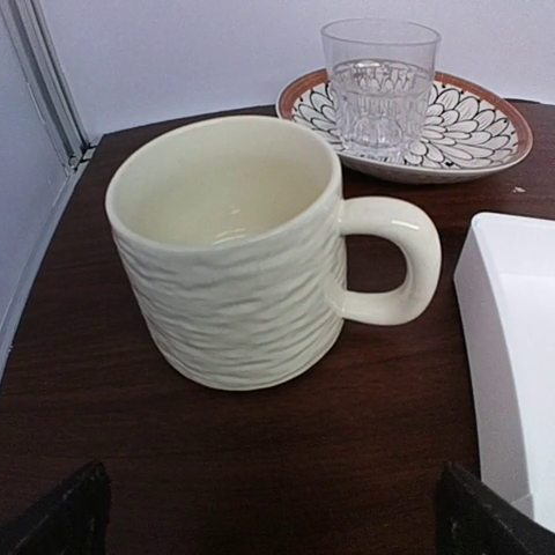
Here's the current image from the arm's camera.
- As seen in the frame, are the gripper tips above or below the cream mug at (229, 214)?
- Below
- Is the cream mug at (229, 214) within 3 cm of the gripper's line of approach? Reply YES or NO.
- NO
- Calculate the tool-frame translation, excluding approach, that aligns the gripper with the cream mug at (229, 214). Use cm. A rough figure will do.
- Left by 2 cm, then up by 4 cm
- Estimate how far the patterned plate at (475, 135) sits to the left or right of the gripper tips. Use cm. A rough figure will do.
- Right by 17 cm
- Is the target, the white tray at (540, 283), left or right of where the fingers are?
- Right
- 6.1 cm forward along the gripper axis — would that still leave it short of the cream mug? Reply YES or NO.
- YES
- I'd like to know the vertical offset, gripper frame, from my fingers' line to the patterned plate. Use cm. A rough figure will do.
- Up by 9 cm
